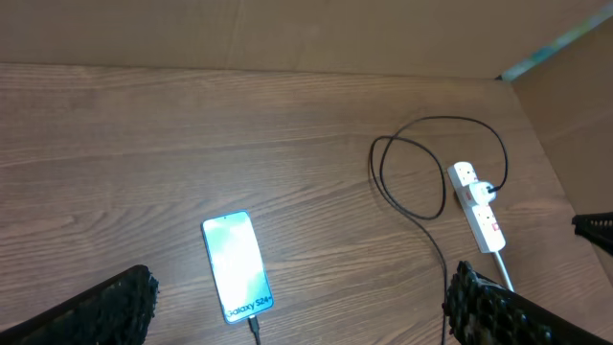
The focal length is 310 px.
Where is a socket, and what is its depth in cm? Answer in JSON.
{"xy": [475, 197], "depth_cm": 66.0}
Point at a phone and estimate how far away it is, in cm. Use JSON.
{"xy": [237, 264], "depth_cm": 48.0}
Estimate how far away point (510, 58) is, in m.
0.859
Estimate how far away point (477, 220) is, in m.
0.677
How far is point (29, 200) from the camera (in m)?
0.419
